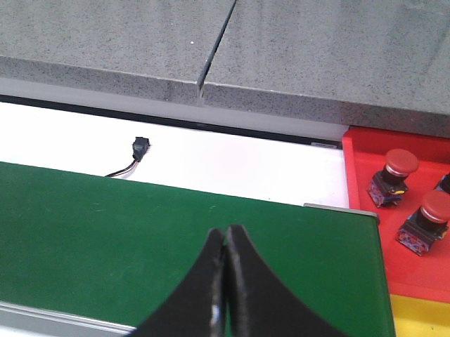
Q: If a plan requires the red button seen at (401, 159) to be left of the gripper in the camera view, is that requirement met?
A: no
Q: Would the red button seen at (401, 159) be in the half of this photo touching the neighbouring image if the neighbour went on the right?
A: yes
